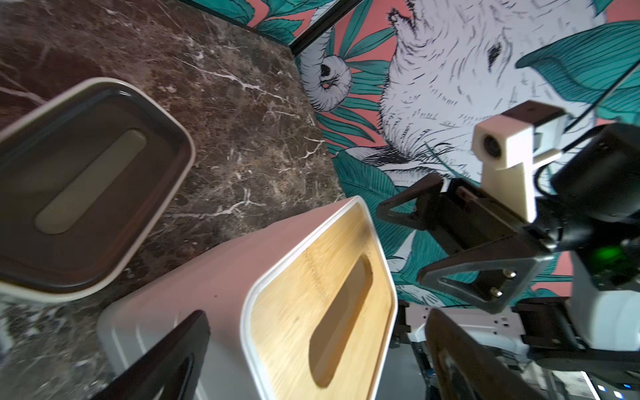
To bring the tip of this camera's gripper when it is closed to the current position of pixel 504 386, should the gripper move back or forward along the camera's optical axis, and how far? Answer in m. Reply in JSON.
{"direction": "back", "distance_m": 0.037}

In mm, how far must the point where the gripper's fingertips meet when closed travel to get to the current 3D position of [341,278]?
72

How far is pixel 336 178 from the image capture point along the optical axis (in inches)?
28.76

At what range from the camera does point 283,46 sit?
683 mm

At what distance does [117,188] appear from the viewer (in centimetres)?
21.4

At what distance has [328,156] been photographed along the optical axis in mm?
728

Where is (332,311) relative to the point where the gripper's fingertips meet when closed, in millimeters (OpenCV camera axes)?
(12, 21, 51)

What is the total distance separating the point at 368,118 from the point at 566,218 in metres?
0.597

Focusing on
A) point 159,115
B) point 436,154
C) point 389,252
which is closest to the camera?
point 159,115

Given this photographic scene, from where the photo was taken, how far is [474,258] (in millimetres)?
153

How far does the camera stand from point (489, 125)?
0.162 meters

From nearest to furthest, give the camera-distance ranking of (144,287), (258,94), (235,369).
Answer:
1. (235,369)
2. (144,287)
3. (258,94)

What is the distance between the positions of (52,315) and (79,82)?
9.41 inches

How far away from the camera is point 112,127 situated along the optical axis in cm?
22.6

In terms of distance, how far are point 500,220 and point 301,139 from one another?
1.684 ft

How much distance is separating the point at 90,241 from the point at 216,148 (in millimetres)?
233

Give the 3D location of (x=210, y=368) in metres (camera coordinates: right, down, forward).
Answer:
(-0.051, 0.080, 0.110)

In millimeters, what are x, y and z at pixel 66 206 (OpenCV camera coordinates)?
(-204, 10, 184)

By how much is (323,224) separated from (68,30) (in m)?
0.381

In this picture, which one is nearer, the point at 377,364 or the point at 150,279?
the point at 377,364

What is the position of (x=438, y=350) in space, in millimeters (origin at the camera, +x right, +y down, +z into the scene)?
(48, 57, 87)

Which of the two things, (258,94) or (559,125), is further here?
(258,94)

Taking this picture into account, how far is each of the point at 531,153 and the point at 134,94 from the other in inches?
14.39

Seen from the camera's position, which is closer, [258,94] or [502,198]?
[502,198]

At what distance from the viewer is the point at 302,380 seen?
11.2 centimetres

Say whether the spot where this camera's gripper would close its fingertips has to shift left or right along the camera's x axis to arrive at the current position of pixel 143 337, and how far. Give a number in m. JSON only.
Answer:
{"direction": "left", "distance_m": 0.119}

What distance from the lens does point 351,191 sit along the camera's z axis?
2.710 feet
